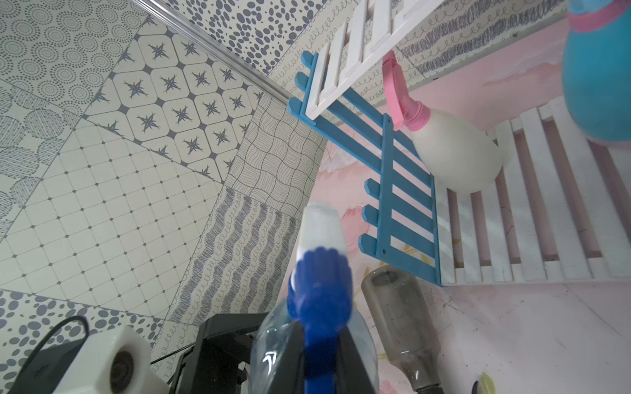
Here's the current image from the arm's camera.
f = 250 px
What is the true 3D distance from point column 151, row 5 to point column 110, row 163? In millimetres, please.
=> roughly 392 mm
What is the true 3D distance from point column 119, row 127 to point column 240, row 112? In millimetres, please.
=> roughly 306 mm
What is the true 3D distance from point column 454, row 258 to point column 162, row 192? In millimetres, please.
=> roughly 670 mm
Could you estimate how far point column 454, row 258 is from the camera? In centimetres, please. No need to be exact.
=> roughly 35 cm
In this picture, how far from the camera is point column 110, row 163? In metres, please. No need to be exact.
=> roughly 0.58 m
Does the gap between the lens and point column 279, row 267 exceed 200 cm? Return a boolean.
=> false
